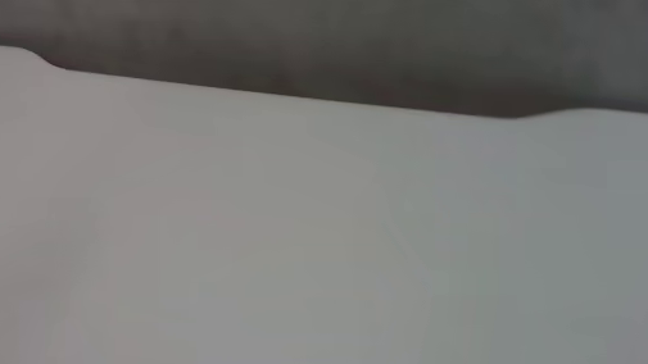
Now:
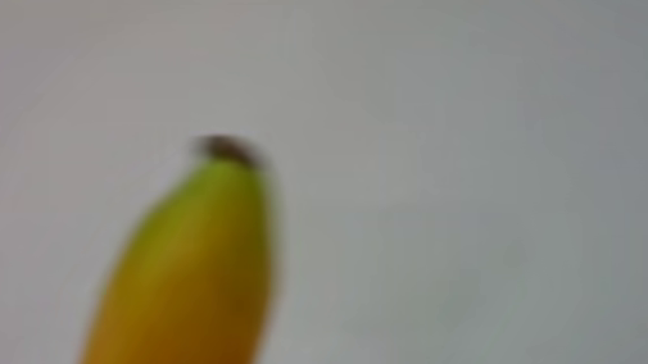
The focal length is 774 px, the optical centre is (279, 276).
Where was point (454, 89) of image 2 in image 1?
[161, 216]
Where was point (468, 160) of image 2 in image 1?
[161, 273]
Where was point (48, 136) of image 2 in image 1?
out of view
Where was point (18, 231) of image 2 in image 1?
out of view
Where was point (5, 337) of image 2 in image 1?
out of view
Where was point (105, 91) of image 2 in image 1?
out of view
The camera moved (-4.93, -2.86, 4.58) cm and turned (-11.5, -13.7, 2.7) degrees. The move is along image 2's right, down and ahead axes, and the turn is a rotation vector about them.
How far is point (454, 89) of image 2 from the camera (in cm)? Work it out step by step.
Match in image 1: (161, 216)
Lens distortion: small
With the camera's turn undone = (161, 216) rotated by (11.5, 13.7, -2.7) degrees = (340, 57)
Shift in x = 340 - 454 = -114 px
Pixels from centre = 340 - 279 = 61 px
Depth = (focal length · move right - pixels from centre · move ahead) / shift = (774 · (-4.93) - 61 · 4.58) / (-114) = (-3815.82 - 279.38) / (-114) = -4095.2 / (-114) = 35.9 cm
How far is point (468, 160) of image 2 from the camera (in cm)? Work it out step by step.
Match in image 1: (161, 273)
Lens distortion: small
With the camera's turn undone = (161, 273) rotated by (11.5, 13.7, -2.7) degrees = (343, 117)
Shift in x = 343 - 468 = -125 px
Pixels from centre = 343 - 279 = 64 px
Depth = (focal length · move right - pixels from centre · move ahead) / shift = (774 · (-4.93) - 64 · 4.58) / (-125) = (-3815.82 - 293.12) / (-125) = -4108.94 / (-125) = 32.9 cm
